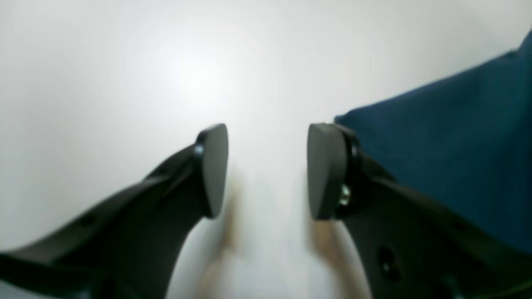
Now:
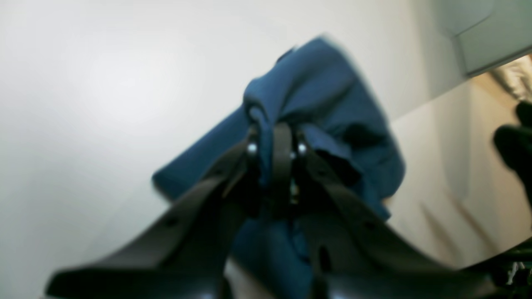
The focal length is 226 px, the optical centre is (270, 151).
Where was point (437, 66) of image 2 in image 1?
out of view
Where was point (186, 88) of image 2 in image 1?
[284, 72]
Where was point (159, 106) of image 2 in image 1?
[255, 101]
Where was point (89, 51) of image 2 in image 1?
[170, 41]
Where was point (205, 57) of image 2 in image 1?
[304, 25]
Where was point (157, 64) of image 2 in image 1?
[246, 44]
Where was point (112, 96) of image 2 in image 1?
[200, 95]
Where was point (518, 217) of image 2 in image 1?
out of view
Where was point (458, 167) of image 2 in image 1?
out of view
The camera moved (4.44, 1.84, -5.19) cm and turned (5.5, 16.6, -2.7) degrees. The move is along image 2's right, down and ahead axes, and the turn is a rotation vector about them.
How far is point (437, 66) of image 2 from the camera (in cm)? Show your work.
Same point in image 1: out of view, so can't triangulate
Depth ≈ 43.4 cm
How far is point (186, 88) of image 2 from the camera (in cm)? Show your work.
Same point in image 1: (284, 72)
Lens distortion: small
Without the rotation = (284, 72) rotated by (-5.5, -16.6, 2.7) degrees = (221, 93)
Parallax in x = 221 - 186 = 35 px
Pixels from centre = 221 - 270 = -49 px
Depth = (focal length × move right - pixels from centre × move ahead) / parallax = (226 × 4.44 - (-49) × (-5.19)) / 35 = (1003.44 - 254.31) / 35 = 749.13 / 35 = 21.4 cm
